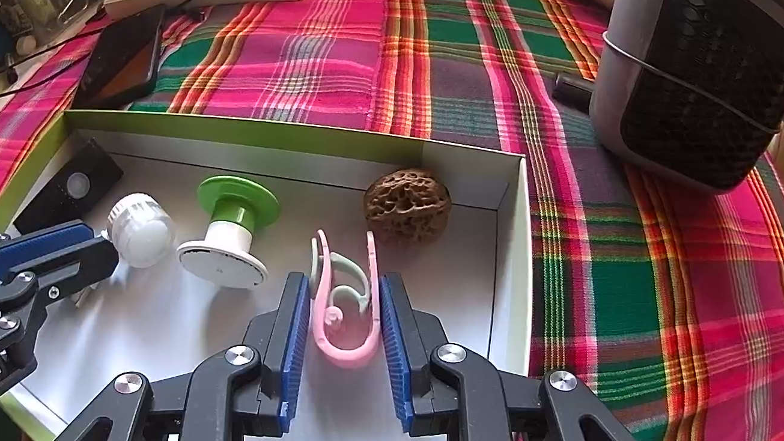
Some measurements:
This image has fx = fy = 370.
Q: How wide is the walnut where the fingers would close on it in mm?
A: 31 millimetres.
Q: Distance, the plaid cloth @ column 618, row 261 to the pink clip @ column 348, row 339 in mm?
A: 123 millimetres.
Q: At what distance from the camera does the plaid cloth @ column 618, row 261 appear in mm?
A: 128 millimetres.
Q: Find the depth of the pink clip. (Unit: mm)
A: 115 millimetres.
